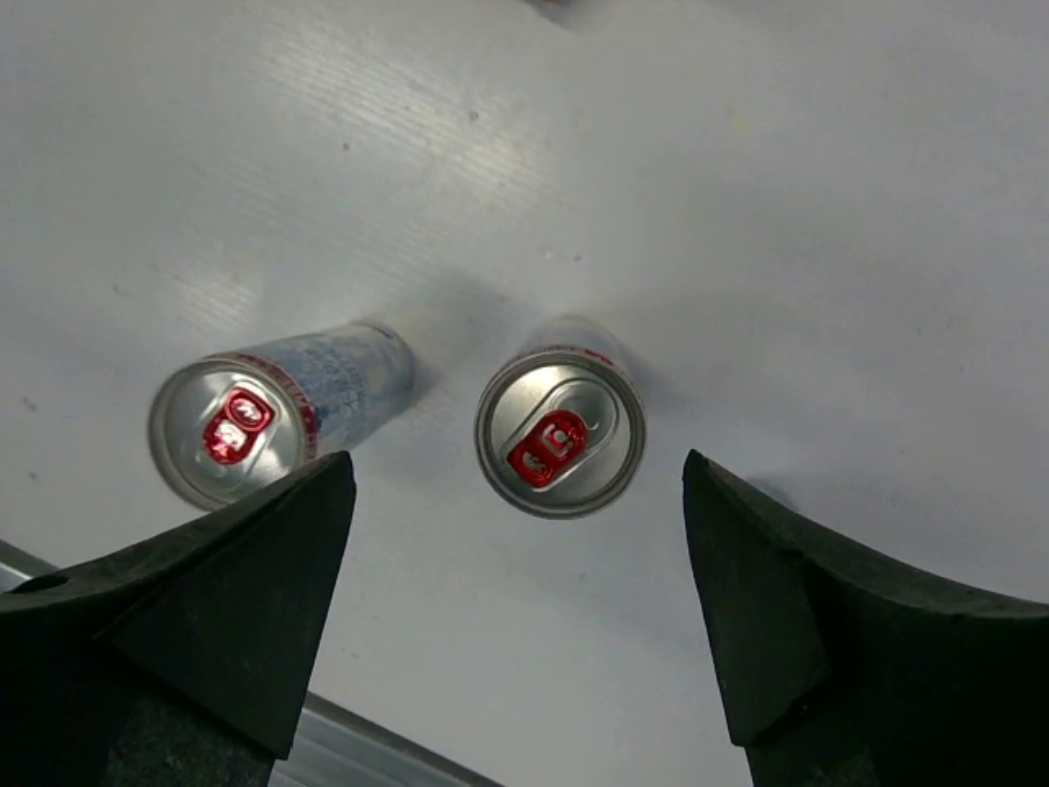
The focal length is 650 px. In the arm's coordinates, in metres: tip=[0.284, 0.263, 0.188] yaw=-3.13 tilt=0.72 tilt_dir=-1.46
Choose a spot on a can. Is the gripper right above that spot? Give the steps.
Can: at (559, 430)
Where the gripper would land: (532, 430)
Offset right in the picture: about 0.008 m
Offset up in the picture: about 0.000 m
Picture right, in the arm's axes = (cos(yaw), sin(yaw)) = (cos(-3.13), sin(-3.13)) = (-1.000, -0.012)
Picture up, in the arm's axes = (-sin(yaw), cos(yaw)) = (0.012, -1.000)
Move = offset right * picture right + offset up * picture up = 0.008 * (-1.000, -0.012) + 0.000 * (0.012, -1.000) = (-0.008, 0.000) m
Goal = tip + move = (0.284, 0.263) + (-0.008, 0.000) = (0.276, 0.263) m
Distance to move = sqrt((-0.008)^2 + 0.000^2) = 0.008 m
Lined up (within 0.02 m)? 0.008 < 0.02, so yes
